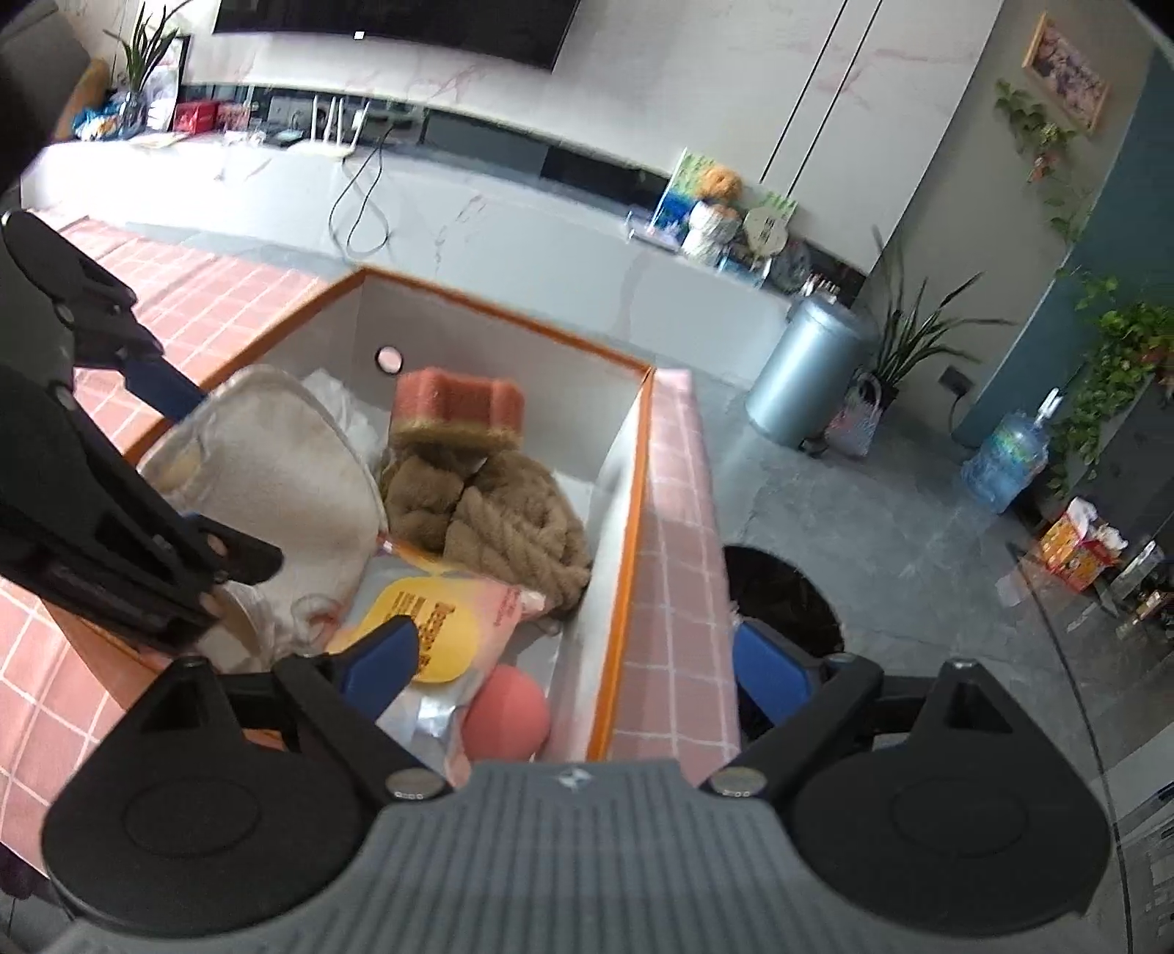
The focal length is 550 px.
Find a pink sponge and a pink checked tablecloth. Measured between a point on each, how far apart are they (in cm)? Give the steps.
Pink sponge: pixel (459, 396), depth ≈ 27.4 cm
Pink checked tablecloth: pixel (676, 529), depth ≈ 42.3 cm
Gap in the image plane ≈ 15.7 cm
Depth gap = 42.3 - 27.4 = 14.9 cm
Total distance = √(gap in the image plane² + depth gap²) = √(15.7² + 14.9²) = 21.6 cm
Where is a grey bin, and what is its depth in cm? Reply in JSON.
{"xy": [807, 374], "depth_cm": 133.0}
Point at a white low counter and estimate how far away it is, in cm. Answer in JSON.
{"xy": [439, 213], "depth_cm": 131.6}
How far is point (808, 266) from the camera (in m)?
1.512
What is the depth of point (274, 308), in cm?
45.5
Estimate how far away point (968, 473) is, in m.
1.831
